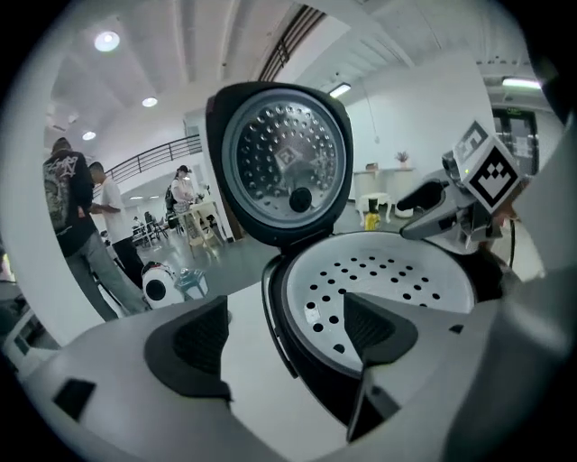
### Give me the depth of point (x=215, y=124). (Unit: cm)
The distance from the camera to point (x=215, y=124) is 12.7 cm.

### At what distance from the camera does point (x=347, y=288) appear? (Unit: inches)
From the viewpoint of this photo, point (x=347, y=288) is 5.6 in away.

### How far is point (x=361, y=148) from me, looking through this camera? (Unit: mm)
The camera is separated from point (x=361, y=148) by 2258 mm.

